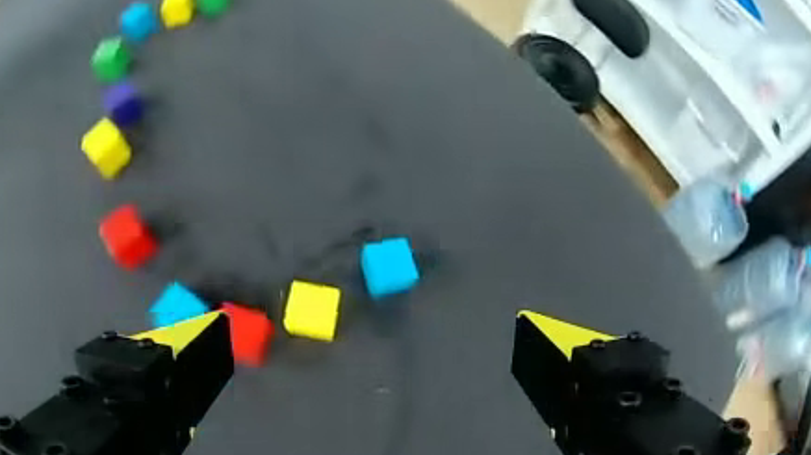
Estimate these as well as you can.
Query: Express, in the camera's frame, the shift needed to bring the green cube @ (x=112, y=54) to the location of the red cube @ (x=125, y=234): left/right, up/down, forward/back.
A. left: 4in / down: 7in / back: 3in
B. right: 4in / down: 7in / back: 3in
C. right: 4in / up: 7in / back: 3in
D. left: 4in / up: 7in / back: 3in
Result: B. right: 4in / down: 7in / back: 3in
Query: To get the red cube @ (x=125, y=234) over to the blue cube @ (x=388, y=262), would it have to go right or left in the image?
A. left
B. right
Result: B. right
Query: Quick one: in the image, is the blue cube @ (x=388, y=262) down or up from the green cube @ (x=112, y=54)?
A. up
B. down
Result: B. down
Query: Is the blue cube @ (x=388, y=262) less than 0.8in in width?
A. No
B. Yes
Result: A. No
